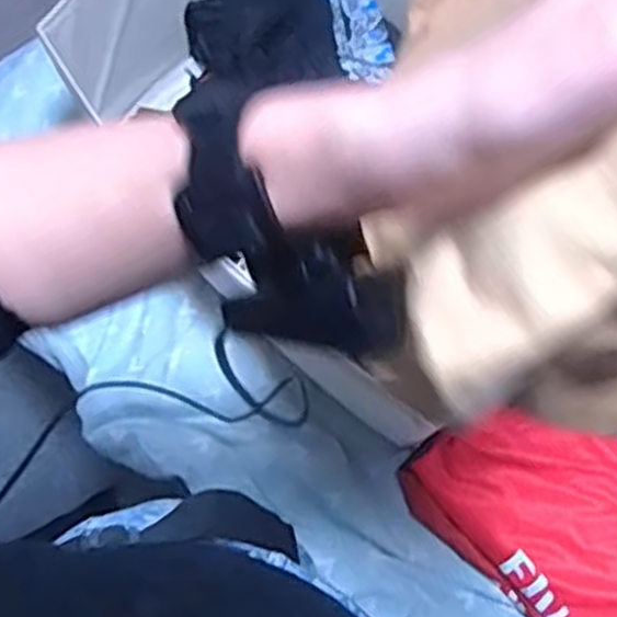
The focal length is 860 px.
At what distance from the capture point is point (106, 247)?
1.025 feet

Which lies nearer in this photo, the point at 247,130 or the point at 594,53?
the point at 594,53

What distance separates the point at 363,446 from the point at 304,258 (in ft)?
1.985

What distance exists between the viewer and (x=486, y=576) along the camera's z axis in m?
0.825

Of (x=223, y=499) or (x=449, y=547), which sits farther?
(x=449, y=547)

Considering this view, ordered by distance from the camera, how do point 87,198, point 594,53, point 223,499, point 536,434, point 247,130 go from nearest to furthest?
point 594,53, point 247,130, point 87,198, point 223,499, point 536,434

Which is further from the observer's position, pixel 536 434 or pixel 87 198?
pixel 536 434

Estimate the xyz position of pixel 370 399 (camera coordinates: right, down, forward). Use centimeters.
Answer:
(6.6, 9.3, 88.4)

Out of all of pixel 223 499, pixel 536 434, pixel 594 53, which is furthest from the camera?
pixel 536 434

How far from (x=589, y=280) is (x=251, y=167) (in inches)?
4.34

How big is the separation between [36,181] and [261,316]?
3.66 inches

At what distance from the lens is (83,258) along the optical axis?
1.036 ft

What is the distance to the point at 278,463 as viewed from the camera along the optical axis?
2.783 ft

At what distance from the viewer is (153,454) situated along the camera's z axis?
2.832 ft

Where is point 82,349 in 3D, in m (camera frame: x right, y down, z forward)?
(-0.235, 0.042, 0.929)

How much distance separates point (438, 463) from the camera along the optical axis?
32.86 inches

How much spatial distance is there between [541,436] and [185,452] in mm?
347

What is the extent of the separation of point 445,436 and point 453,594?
151mm

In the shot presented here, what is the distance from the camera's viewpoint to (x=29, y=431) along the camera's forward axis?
2.492ft

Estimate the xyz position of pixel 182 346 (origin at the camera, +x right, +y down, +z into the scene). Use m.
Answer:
(-0.126, 0.038, 0.889)

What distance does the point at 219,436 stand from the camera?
2.816 ft

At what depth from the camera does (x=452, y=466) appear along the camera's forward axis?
82.7 centimetres

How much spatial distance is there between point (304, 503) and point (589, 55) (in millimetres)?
681
